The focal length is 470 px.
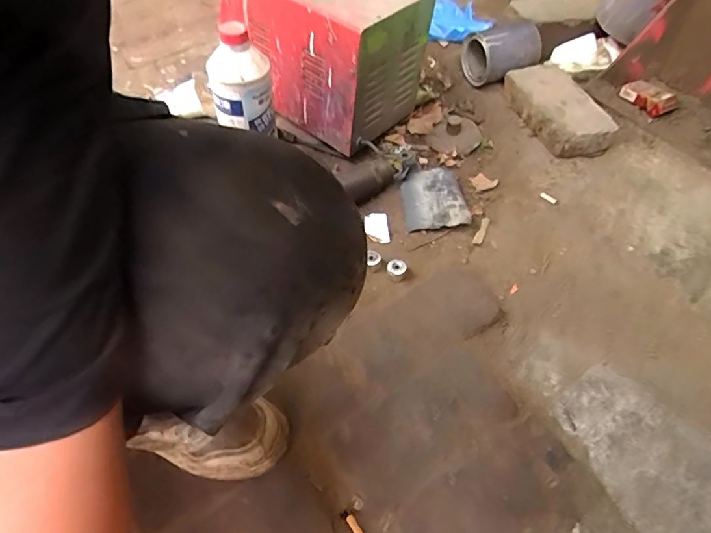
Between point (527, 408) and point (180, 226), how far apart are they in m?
0.533

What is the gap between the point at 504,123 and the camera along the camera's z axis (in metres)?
0.998

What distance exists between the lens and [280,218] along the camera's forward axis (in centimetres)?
24.6

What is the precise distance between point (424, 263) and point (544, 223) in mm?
234

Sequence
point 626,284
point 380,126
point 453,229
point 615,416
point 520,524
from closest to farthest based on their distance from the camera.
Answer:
point 520,524
point 615,416
point 626,284
point 453,229
point 380,126

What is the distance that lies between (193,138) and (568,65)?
103.4 cm

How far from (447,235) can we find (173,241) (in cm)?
63.4

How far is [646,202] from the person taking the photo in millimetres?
790

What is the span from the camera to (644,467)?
55.9 cm

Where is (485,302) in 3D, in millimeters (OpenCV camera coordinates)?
(200, 55, 722)

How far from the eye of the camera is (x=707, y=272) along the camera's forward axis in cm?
72.3

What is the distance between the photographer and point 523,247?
801mm

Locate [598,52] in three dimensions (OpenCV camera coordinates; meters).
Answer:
(0.530, -0.466, 1.021)

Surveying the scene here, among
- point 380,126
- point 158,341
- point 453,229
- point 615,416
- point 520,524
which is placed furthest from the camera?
point 380,126

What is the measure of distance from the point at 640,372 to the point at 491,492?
282 millimetres

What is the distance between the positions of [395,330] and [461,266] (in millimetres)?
171

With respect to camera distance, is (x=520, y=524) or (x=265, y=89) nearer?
(x=520, y=524)

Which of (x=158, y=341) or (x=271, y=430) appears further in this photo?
(x=271, y=430)

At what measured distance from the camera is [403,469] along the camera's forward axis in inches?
22.34

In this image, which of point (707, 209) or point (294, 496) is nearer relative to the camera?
point (294, 496)

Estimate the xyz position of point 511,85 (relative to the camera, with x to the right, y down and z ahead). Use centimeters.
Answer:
(32.2, -37.4, 97.0)

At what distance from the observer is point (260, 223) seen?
9.53 inches

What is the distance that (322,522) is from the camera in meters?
0.542
